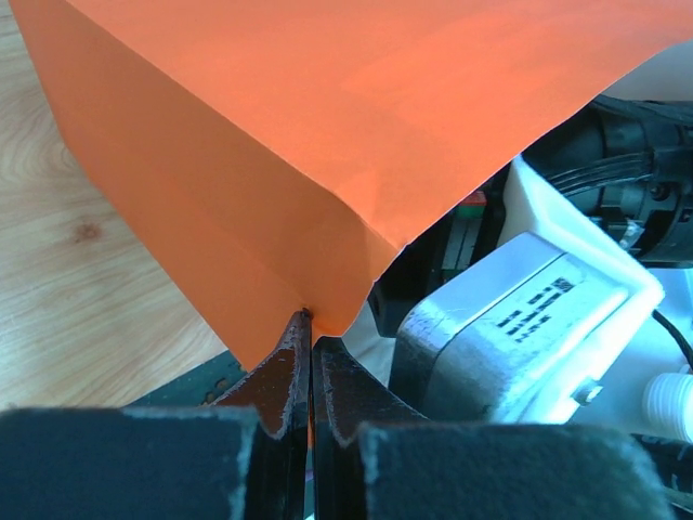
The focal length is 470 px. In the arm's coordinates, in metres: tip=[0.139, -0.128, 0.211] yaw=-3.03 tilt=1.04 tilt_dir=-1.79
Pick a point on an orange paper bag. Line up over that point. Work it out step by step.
Orange paper bag: at (283, 127)
Spot straight below the gripper: (167, 302)
Offset right in the image ~ -0.022 m, ignoring height (the point only appears right of the landing spot because of the viewpoint)
Offset up in the image ~ 0.051 m
Image right, in the arm's axes = (cos(yaw), sin(yaw)) = (cos(-3.03), sin(-3.03)) = (-0.994, -0.111)
Image up, in the arm's axes = (-sin(yaw), cos(yaw)) = (0.111, -0.994)
Move = offset right * image right + offset up * image up = -0.022 * (-0.994, -0.111) + 0.051 * (0.111, -0.994) = (0.028, -0.048) m
New position = tip + move = (0.139, -0.128) + (0.028, -0.048) = (0.167, -0.176) m
Distance to move = sqrt(0.028**2 + (-0.048)**2) = 0.056 m
Lined up already (within 0.02 m)? 0.056 >= 0.02, so no
